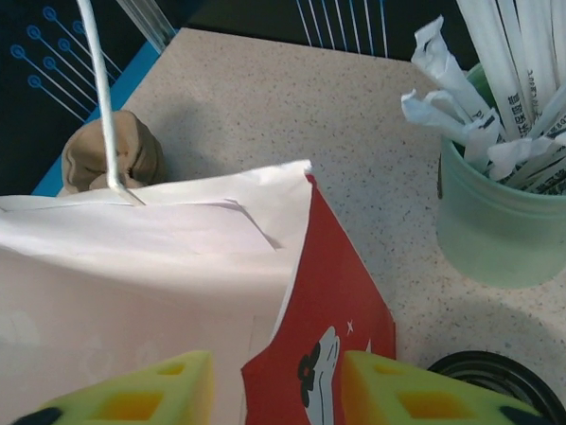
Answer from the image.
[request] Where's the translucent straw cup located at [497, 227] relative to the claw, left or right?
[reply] right
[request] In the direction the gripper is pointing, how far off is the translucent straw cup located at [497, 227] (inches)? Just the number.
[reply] 5.1
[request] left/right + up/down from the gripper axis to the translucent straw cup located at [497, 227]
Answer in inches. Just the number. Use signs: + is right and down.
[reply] (5.2, 0.9)
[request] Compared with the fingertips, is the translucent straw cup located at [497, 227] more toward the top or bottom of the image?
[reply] top
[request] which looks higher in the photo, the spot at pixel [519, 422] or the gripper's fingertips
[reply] the gripper's fingertips
